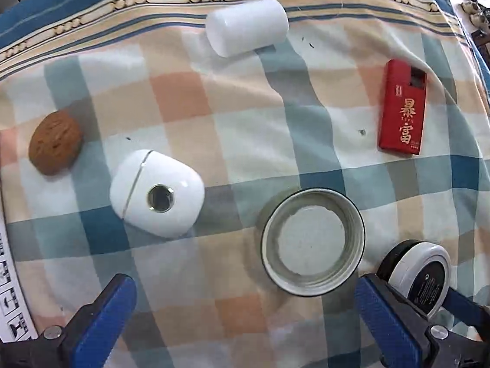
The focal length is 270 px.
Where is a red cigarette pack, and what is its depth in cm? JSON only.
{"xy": [403, 112], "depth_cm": 16.3}
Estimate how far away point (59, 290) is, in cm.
15.0
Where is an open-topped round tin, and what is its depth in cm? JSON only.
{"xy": [313, 242], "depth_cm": 15.2}
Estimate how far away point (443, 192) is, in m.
0.18
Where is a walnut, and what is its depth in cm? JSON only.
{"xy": [55, 142], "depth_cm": 13.0}
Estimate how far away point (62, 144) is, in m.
0.13
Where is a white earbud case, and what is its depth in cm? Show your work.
Position in the image: (157, 199)
Edges: (141, 228), (172, 158)
Apparent size = sqrt((172 - 141)^2 + (228 - 158)^2) = 77 px
Actual size: about 4.4 cm
Depth = focal length * actual size / apparent size = 270 * 4.4 / 77 = 15.4 cm
